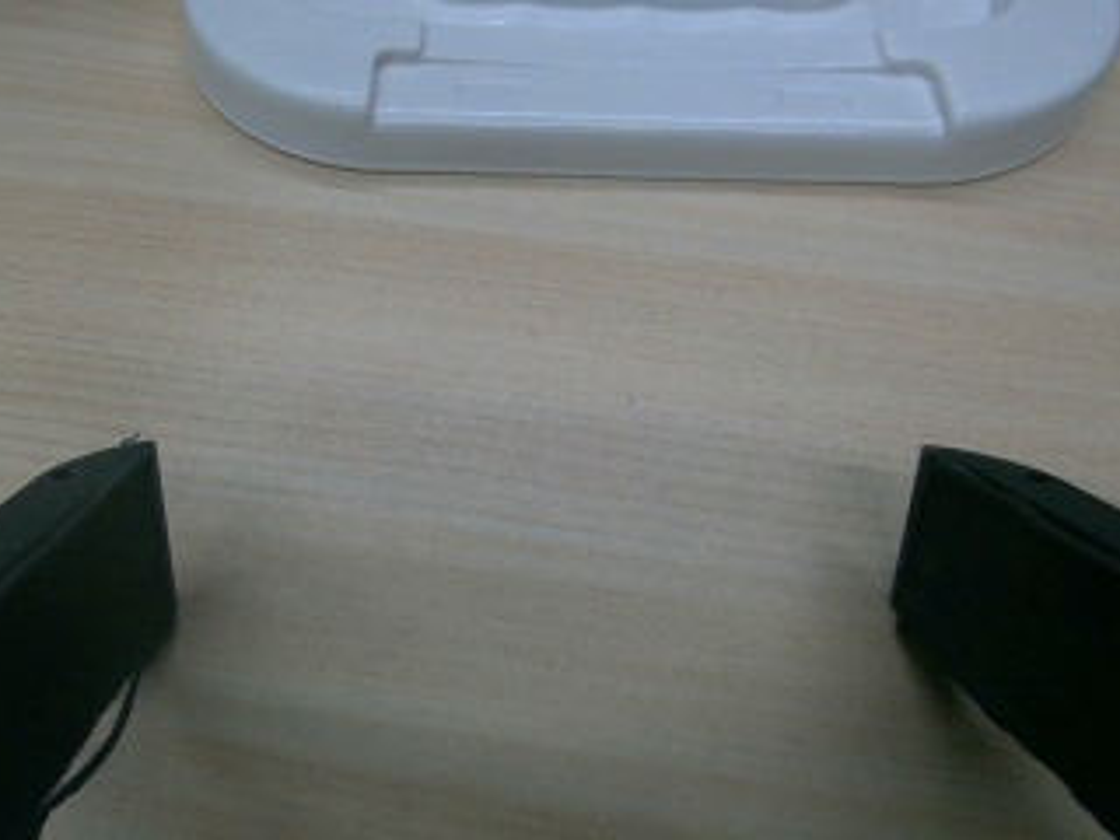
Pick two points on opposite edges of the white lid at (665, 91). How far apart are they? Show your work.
True size ≈ 14.7 cm
Opposite edges: (208, 91), (1090, 91)
Size in pixels = 1090 - 208 = 882 px
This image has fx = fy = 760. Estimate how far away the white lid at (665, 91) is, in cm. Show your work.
Depth = focal length × true size / size in pixels = 760 × 14.7 / 882 = 12.7 cm
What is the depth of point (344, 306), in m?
0.12
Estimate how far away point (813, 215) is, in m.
0.13
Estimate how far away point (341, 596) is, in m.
0.10
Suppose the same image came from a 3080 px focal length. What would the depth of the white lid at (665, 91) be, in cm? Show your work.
Depth = focal length × true size / size in pixels = 3080 × 14.7 / 882 = 51.3 cm
